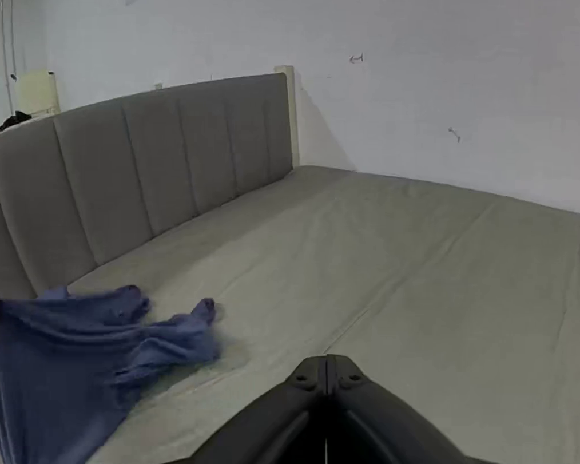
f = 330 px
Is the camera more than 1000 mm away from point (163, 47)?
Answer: yep
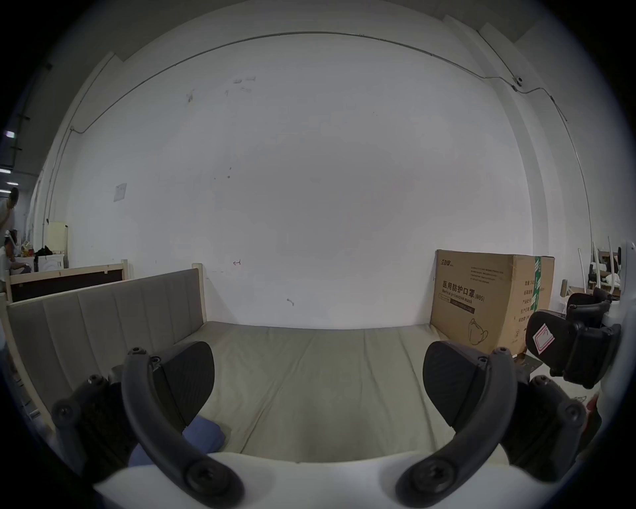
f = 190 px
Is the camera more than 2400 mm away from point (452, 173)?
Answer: nope
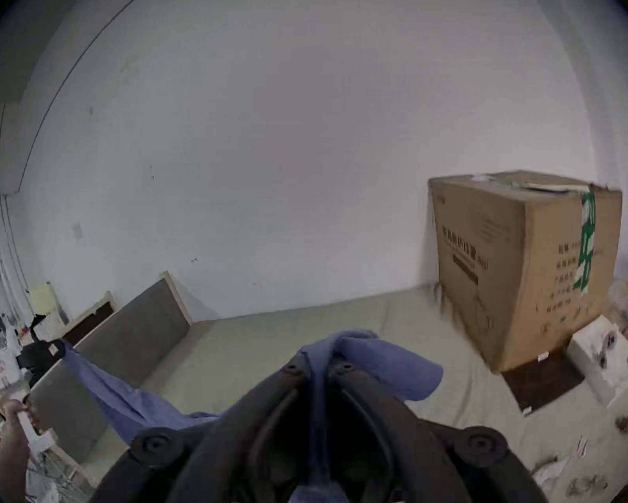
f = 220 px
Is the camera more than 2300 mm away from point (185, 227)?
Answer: nope
